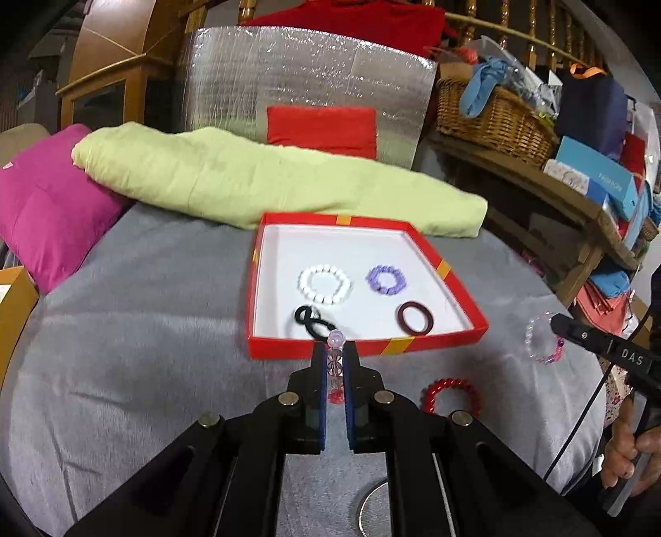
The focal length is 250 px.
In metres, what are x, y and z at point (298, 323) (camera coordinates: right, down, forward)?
(-0.031, 0.040, 0.252)

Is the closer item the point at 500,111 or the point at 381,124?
the point at 500,111

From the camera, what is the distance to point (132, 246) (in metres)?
0.31

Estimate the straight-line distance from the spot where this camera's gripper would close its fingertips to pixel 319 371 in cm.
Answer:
3.5

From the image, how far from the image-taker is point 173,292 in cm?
26.1

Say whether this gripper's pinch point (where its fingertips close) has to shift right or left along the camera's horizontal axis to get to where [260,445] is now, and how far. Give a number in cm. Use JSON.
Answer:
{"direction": "left", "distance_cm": 1.8}

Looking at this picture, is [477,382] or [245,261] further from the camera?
[245,261]

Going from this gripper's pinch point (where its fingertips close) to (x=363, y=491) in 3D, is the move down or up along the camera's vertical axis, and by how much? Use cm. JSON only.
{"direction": "down", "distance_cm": 11.7}

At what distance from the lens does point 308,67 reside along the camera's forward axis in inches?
26.73

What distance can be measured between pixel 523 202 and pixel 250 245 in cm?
99.9

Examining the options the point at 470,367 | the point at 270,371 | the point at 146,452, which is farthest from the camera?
the point at 470,367

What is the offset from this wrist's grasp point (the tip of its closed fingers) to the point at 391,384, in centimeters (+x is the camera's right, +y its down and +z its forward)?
(5.7, 5.8, 8.4)

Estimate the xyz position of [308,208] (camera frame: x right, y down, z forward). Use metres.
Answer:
(-0.036, -0.127, 0.417)

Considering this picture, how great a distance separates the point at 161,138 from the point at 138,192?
5.07 inches

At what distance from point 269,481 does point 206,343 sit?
203 millimetres

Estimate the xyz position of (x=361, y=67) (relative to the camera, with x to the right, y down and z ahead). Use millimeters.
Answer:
(120, -818, 696)

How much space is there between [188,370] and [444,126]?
3.137ft

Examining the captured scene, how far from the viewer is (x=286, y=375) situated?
210 millimetres

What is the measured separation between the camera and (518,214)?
77.1 cm

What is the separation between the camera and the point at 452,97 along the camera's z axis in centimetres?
60.8

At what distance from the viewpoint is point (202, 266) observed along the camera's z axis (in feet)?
1.01

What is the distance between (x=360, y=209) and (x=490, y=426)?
0.40 m

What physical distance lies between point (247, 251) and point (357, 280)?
0.538 feet

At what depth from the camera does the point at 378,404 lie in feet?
0.24

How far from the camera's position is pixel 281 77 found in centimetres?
68.9

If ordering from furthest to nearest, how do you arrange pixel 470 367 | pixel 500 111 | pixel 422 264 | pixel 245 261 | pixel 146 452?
pixel 500 111 > pixel 422 264 > pixel 245 261 > pixel 470 367 > pixel 146 452

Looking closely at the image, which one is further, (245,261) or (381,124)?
(381,124)
